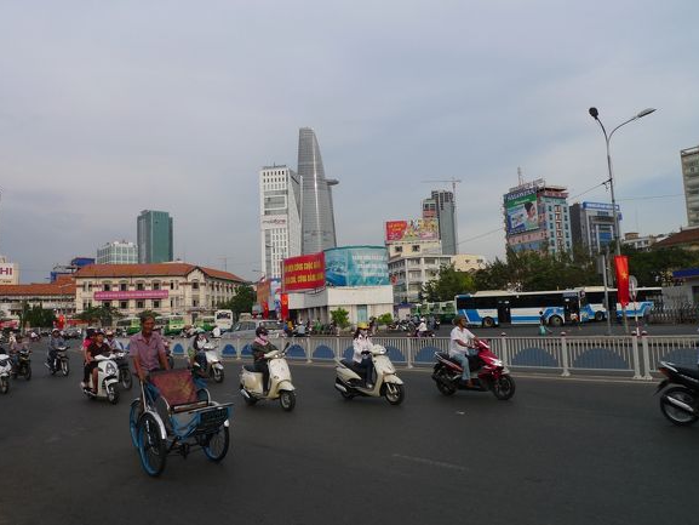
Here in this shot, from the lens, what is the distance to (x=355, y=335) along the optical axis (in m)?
10.7

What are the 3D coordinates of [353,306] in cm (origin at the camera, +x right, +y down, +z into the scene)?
(33, 393, 4815)

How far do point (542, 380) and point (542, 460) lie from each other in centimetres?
688

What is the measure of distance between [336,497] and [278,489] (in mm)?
638

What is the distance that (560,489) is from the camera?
15.7ft

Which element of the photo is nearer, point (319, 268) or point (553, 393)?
point (553, 393)

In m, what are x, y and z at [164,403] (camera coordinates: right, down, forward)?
(-1.97, 1.50, 5.72)

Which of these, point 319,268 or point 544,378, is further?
point 319,268

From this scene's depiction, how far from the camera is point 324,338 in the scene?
19.4 m

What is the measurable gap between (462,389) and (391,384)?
1.57m

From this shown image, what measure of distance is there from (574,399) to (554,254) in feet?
169

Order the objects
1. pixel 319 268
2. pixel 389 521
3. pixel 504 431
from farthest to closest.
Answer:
1. pixel 319 268
2. pixel 504 431
3. pixel 389 521

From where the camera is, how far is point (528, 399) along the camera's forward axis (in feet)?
31.6

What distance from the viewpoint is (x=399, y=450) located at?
20.9ft

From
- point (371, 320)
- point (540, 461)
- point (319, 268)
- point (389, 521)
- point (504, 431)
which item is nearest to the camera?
point (389, 521)

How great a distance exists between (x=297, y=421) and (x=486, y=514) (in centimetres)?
478

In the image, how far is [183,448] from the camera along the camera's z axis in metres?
5.77

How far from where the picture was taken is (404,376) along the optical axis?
14164 millimetres

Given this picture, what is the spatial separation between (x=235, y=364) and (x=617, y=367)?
46.9 ft

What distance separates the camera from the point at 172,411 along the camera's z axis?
566 cm

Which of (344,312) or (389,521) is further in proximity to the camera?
(344,312)

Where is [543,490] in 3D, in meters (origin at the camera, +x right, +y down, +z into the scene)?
(1.72, 2.02, 4.77)

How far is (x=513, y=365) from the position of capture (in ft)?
44.9
